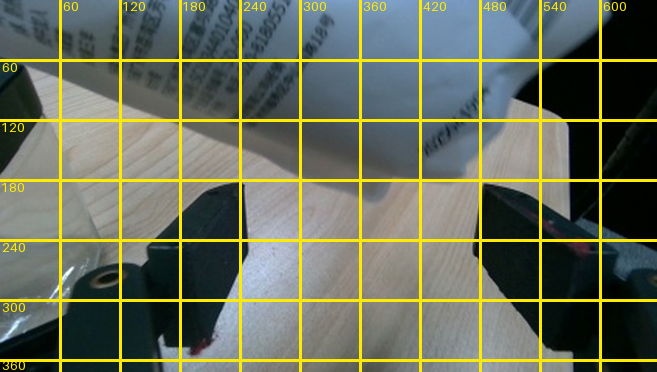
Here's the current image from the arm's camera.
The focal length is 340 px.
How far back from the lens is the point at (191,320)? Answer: 0.070 m
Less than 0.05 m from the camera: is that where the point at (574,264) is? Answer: no
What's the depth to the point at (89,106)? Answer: 0.267 m
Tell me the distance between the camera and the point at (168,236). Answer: 0.070 m
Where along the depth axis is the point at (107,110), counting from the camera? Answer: 0.279 m
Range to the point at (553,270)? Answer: 0.071 m
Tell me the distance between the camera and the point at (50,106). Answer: 0.236 m
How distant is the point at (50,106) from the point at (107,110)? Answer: 0.045 m
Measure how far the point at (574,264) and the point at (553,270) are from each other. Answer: 0.005 m
